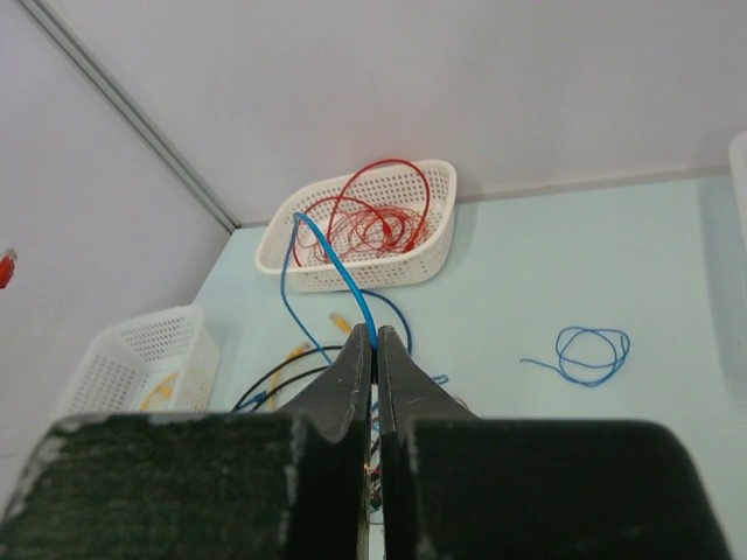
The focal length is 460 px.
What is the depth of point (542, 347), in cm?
58.4
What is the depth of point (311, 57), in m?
0.69
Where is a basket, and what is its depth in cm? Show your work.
Pixel: (152, 362)
Edge pixels: (82, 362), (218, 357)
Size in pixels = √((218 - 82)² + (362 - 357)²) = 136 px
True size ≈ 24.7 cm
Depth = focal length · true size / size in pixels = 460 · 24.7 / 136 = 83.5 cm
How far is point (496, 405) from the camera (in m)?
0.56
